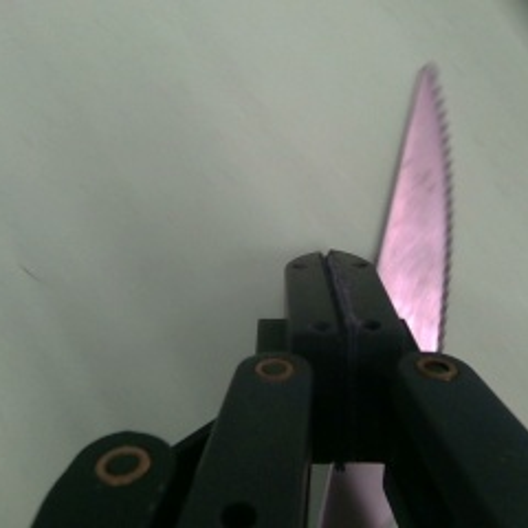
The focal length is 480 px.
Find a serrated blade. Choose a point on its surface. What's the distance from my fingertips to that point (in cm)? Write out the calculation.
Where the fingertips would meet: pixel (318, 291), depth ≈ 11.2 cm
Serrated blade: pixel (412, 265), depth ≈ 10.1 cm
Forward = object depth − fingertip depth = 10.1 − 11.2 = -1.1 cm
Right of the fingertips ≈ 1.9 cm
Down from the fingertips ≈ -0.6 cm
Total distance = √(forward² + right² + down²) = √((-1.1)² + 1.9² + (-0.6)²) = 2.3 cm
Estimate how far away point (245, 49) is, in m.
0.120
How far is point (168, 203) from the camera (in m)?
0.119
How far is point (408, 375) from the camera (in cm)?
6.9
